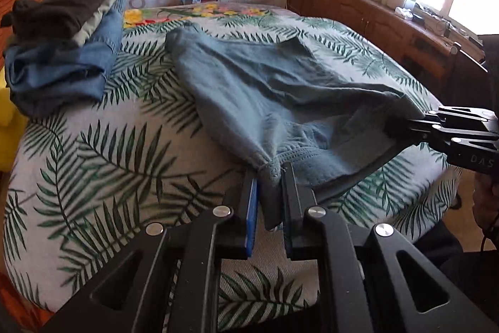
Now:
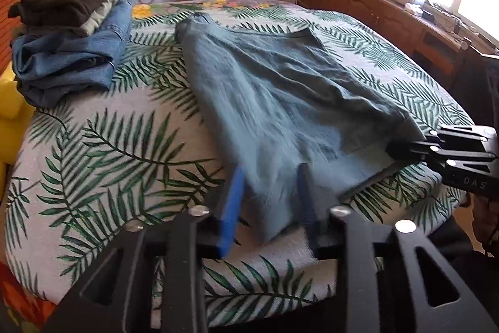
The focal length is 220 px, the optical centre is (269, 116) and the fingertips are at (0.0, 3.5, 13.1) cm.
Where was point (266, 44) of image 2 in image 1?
[255, 54]
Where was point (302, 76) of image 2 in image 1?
[290, 87]
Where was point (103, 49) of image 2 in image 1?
[95, 61]
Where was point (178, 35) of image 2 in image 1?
[168, 45]
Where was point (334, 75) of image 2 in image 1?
[323, 82]
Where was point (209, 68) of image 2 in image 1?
[199, 81]
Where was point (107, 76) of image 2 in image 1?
[99, 88]
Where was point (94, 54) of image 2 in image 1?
[86, 66]
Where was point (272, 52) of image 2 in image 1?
[261, 62]
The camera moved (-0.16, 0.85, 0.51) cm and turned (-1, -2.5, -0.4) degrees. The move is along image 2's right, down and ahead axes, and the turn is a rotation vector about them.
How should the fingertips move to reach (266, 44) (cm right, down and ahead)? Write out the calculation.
Match in image 1: (255, 54)
Lens distortion: small
Corrected for the turn = (255, 54) rotated by (1, 2.5, 0.4) degrees = (265, 50)
Parallax in y = 50 - 44 = 6 px, too small to triangulate
Depth by eye ~ 30.7 cm
Right of the camera ~ -0.5 cm
Down from the camera ~ -10.4 cm
From the fingertips = (right, down, depth) - fingertips = (-0.5, -10.4, 30.7) - (0.0, 3.5, 13.1) = (-0.5, -13.9, 17.6) cm
Between the fingers? no
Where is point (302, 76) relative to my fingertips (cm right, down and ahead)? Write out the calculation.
Match in image 1: (290, 87)
Lens distortion: small
Corrected for the turn = (290, 87) rotated by (1, 2.5, 0.4) degrees = (300, 83)
Parallax in y = 83 - 76 = 7 px, too small to triangulate
Depth by eye ~ 24.7 cm
Right of the camera = (x - centre x) * depth / focal length = (302 - 269) * 24.7 / 220 = 3.7 cm
Down from the camera = (y - centre y) * depth / focal length = (76 - 116) * 24.7 / 220 = -4.5 cm
From the fingertips = (right, down, depth) - fingertips = (3.7, -4.5, 24.7) - (0.0, 3.5, 13.1) = (3.7, -8.0, 11.6) cm
Between the fingers? no
